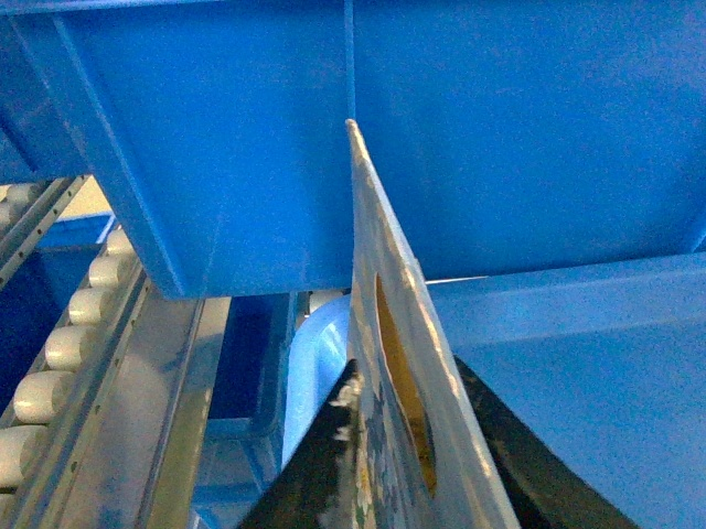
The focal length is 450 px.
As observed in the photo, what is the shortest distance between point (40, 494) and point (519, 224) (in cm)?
29.3

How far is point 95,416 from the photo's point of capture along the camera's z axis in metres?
0.279

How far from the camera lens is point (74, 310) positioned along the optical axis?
307mm

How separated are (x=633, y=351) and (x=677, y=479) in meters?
0.070

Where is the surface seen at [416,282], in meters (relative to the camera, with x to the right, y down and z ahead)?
(0.009, 0.002, 0.075)

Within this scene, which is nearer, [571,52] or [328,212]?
[571,52]

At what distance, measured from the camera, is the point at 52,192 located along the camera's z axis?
474mm

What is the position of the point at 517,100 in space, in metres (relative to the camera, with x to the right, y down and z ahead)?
(0.066, -0.074, 0.188)

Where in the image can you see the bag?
(382, 254)

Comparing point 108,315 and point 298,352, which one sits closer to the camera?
point 298,352

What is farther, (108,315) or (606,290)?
(108,315)

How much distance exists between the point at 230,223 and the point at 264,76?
7.7 centimetres

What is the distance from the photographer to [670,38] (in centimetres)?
17.6

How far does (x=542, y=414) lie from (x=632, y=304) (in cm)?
9.2

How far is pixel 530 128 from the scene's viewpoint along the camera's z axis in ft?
0.649

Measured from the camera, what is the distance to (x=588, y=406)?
8.67 inches

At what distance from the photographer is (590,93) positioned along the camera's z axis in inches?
7.48

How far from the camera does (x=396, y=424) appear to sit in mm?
98
